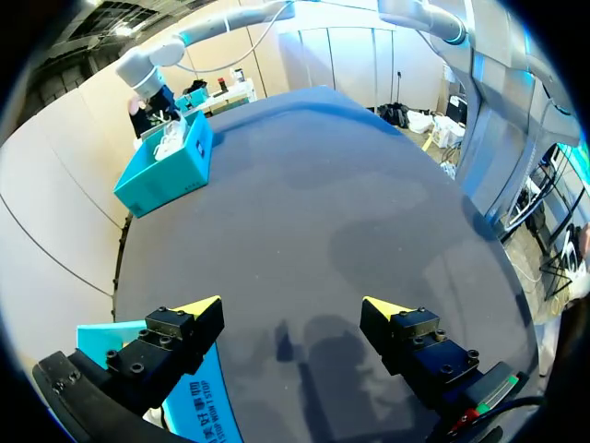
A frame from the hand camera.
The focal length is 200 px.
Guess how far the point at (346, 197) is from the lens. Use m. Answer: 0.403 m
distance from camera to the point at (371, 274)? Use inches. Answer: 11.8 in
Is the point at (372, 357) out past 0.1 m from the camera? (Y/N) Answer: Y
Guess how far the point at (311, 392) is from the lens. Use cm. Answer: 20.8 cm
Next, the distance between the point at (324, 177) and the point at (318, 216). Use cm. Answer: 11.7 cm
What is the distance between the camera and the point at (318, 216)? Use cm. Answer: 38.8 cm
